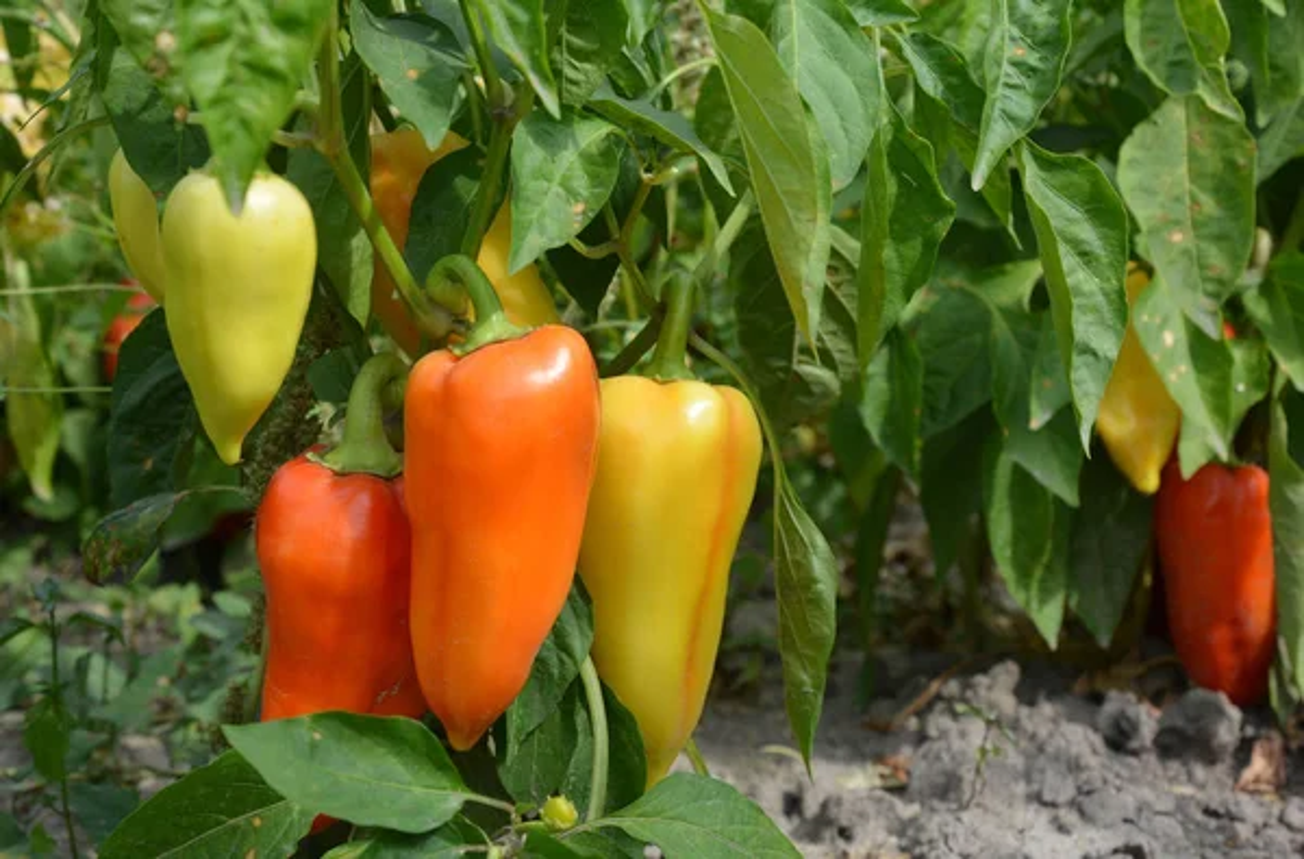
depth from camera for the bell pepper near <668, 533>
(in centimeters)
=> 83.1 centimeters
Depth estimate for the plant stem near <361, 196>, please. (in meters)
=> 0.785 meters
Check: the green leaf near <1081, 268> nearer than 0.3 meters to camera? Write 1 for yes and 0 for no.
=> 0
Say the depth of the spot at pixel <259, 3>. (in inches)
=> 25.9 inches
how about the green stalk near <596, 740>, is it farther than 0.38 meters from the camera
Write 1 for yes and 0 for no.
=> 1
